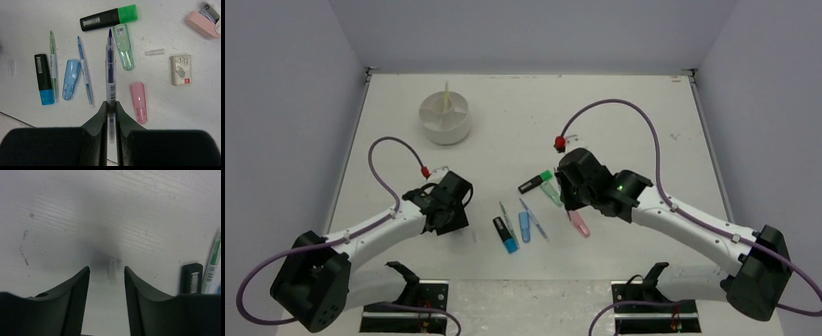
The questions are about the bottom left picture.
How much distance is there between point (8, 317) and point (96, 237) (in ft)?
0.371

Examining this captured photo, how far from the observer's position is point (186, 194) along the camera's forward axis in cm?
13.4

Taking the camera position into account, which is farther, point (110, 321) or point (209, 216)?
point (110, 321)

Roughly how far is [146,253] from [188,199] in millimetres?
71

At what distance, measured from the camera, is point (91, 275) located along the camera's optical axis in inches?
6.53

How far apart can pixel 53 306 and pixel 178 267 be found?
158 mm

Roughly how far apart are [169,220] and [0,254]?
186mm

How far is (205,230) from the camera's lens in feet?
0.502

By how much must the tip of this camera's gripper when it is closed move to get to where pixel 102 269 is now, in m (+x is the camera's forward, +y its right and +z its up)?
(0.015, -0.004, 0.005)

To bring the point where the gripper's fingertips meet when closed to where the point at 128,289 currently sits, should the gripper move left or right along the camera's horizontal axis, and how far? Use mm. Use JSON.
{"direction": "right", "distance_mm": 22}

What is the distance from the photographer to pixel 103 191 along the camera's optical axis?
126 mm

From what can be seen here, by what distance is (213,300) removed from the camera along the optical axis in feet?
0.111

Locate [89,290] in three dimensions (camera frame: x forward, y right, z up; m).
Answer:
(0.176, -0.031, -0.048)

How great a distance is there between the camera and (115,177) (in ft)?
0.399

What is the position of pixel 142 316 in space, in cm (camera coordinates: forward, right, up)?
(6.5, 1.5, -3.0)

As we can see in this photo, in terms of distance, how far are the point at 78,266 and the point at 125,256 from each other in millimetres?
58

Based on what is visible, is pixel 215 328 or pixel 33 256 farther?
pixel 33 256

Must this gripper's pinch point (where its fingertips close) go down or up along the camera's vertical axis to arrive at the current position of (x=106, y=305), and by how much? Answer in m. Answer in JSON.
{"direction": "down", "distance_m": 0.048}

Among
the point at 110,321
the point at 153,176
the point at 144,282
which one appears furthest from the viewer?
the point at 110,321

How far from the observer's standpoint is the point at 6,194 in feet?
0.393

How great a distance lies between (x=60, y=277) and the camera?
0.536 ft

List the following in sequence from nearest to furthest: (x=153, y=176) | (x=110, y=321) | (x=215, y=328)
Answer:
(x=215, y=328)
(x=153, y=176)
(x=110, y=321)

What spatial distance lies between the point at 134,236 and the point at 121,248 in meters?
0.019

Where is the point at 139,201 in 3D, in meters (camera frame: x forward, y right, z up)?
(0.133, 0.026, 0.052)

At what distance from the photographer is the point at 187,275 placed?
16.8cm

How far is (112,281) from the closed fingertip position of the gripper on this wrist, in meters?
0.028
